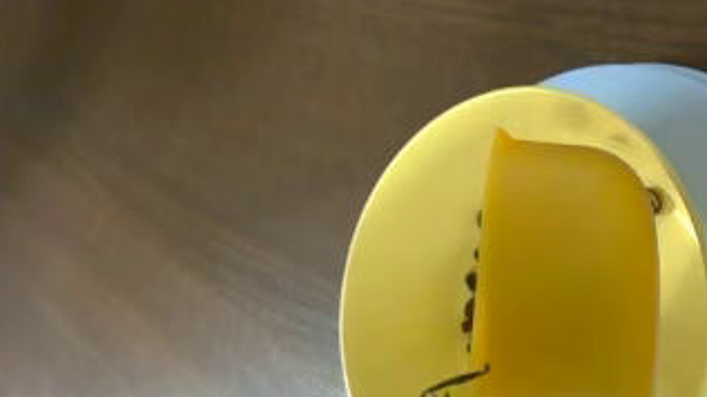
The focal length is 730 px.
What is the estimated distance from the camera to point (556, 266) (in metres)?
0.11

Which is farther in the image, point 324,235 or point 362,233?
point 324,235

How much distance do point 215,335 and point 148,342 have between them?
7.6 cm

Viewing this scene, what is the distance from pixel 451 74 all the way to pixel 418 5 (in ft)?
0.15

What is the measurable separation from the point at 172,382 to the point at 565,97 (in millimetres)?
352

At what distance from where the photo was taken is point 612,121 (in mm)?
167

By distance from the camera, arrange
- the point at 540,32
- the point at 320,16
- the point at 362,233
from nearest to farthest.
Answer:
the point at 362,233 → the point at 540,32 → the point at 320,16

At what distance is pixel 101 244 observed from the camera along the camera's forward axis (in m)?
0.56

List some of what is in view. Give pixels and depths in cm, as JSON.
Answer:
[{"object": "bowl", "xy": [380, 295], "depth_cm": 23.3}]

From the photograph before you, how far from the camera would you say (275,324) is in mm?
395

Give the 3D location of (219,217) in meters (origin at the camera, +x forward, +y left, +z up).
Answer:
(0.453, 0.077, -0.011)

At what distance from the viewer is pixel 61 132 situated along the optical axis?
654mm

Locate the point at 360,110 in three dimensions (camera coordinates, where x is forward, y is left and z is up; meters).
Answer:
(0.371, -0.005, 0.045)

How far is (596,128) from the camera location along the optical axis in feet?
0.58

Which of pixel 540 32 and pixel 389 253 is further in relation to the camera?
pixel 540 32

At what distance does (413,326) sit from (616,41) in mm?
133

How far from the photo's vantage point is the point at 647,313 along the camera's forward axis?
11.2 cm

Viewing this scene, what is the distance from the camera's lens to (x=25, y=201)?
2.254ft
